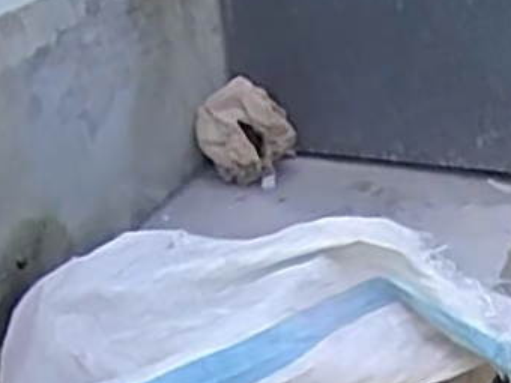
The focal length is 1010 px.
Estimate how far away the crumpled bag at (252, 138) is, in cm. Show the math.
Edge pixels: (209, 95), (275, 179)
Real span ~ 15.3 cm
Span in pixels = sqrt((275 - 209)**2 + (179 - 95)**2) = 107 px
Distance from the camera = focal length * real span / span in pixels = 1010 * 15.3 / 107 = 144.4 cm
